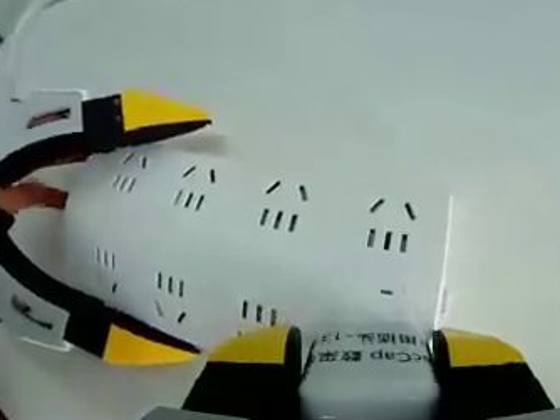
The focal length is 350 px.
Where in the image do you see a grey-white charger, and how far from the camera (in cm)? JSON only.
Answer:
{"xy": [368, 404], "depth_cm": 7.2}

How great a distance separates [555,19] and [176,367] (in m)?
0.319

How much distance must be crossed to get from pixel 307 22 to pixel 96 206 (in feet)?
0.548

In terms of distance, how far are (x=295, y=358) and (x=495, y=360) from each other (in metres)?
0.054

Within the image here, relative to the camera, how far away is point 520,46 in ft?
0.517

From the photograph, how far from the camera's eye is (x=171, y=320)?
0.163 meters

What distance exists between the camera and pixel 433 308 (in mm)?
122

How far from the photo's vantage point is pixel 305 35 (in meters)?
0.198

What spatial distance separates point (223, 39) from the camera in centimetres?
21.6

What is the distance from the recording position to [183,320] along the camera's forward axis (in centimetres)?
16.1

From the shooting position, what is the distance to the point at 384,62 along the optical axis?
0.180 m

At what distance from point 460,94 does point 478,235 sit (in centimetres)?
7.7

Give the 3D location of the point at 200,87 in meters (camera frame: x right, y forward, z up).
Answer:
(-0.053, 0.212, 0.075)

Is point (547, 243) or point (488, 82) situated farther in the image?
point (488, 82)

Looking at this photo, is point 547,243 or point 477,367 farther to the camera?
point 547,243

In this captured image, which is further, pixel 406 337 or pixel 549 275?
pixel 549 275

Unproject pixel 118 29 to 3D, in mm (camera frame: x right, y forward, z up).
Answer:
(-150, 256, 147)

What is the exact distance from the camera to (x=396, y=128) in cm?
17.1
